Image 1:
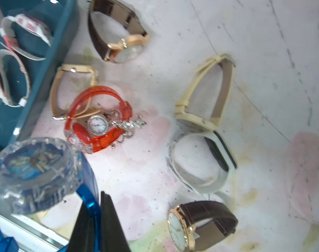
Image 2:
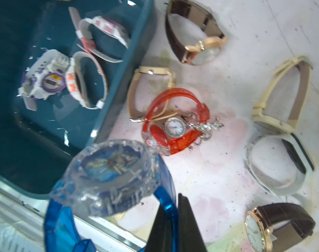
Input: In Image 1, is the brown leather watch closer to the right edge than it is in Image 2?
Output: no
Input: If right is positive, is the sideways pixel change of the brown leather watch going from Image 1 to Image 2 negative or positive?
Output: positive
